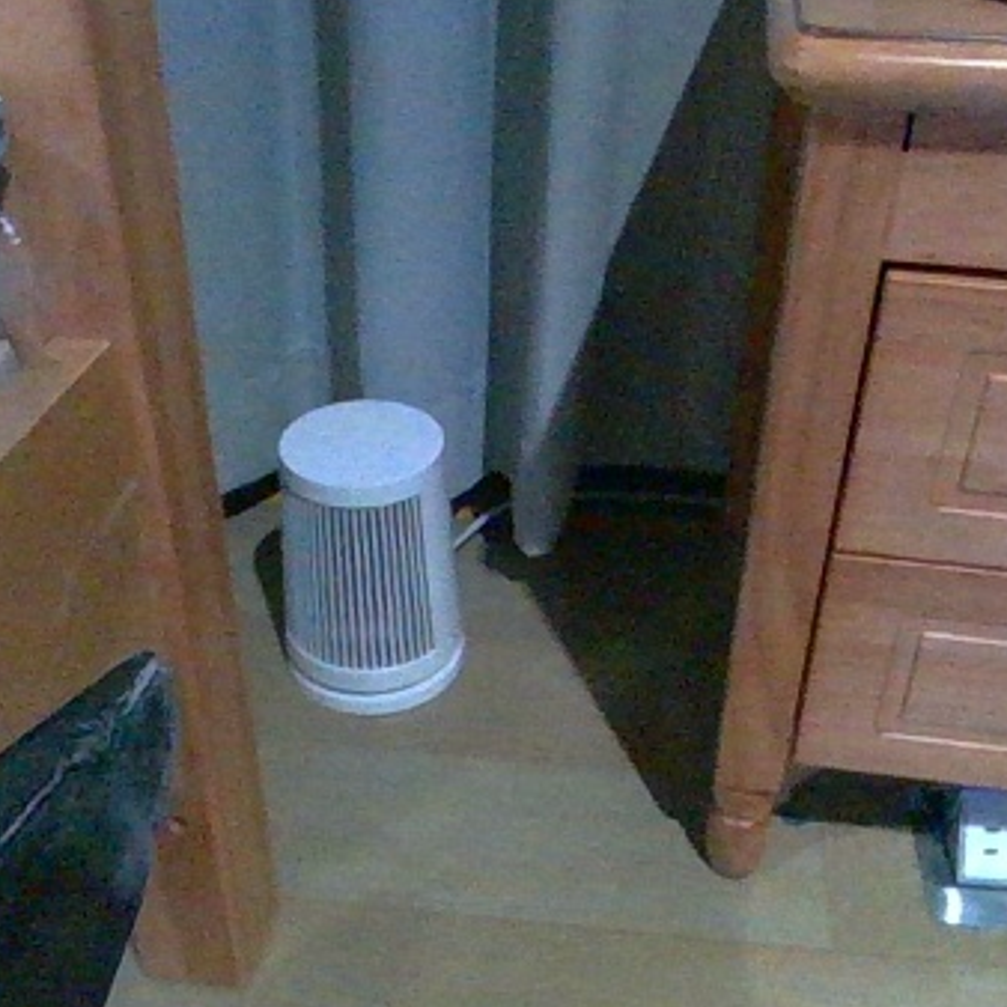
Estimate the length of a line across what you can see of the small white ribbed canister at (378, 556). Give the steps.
Real size: about 11.9 cm
Edge pixels: (284, 559), (454, 554)
Size in pixels = sqrt((454 - 284)^2 + (559 - 554)^2) = 170 px
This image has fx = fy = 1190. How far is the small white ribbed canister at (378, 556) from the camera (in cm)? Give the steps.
Distance from the camera = focal length * real size / size in pixels = 1190 * 11.9 / 170 = 83.3 cm
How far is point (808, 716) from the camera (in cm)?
61.7
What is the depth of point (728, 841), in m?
0.684
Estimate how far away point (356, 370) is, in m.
0.890
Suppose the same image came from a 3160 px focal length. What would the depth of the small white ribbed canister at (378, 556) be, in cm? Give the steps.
Distance from the camera = focal length * real size / size in pixels = 3160 * 11.9 / 170 = 221.2 cm
